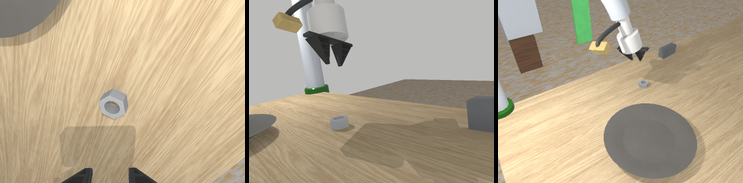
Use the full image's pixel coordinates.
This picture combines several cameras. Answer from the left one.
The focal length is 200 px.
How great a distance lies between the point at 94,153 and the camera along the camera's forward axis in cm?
33.7

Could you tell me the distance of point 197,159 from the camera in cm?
28.3

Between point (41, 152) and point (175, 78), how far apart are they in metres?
0.292

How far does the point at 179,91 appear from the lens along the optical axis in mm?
232

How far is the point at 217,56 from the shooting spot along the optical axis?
20.0 cm

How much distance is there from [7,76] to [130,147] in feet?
0.691

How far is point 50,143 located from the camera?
1.159 feet

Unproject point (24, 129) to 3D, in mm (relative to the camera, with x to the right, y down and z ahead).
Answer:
(-172, 68, 350)

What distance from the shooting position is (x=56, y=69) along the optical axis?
0.261m

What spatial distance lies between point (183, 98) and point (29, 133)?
27.3 centimetres

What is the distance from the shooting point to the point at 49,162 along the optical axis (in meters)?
0.387

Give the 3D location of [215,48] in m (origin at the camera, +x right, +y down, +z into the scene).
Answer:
(0.091, -0.042, 0.197)

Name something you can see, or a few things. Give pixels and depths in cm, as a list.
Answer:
- nut (111, 108): 26.3 cm

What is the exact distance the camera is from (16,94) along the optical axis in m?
0.306
